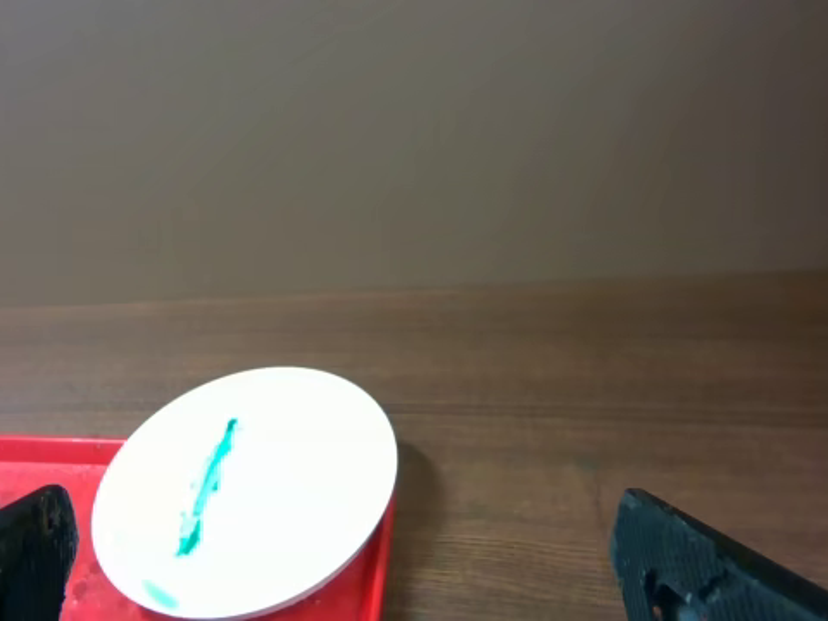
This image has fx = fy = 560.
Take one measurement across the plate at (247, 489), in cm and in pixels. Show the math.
Actual size ≈ 17.6 cm
Edge pixels: (101, 567), (388, 423)
Apparent size = √((388 - 101)² + (567 - 423)²) = 321 px
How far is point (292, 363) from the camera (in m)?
0.512
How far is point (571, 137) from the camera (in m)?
0.541
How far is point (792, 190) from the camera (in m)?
0.531
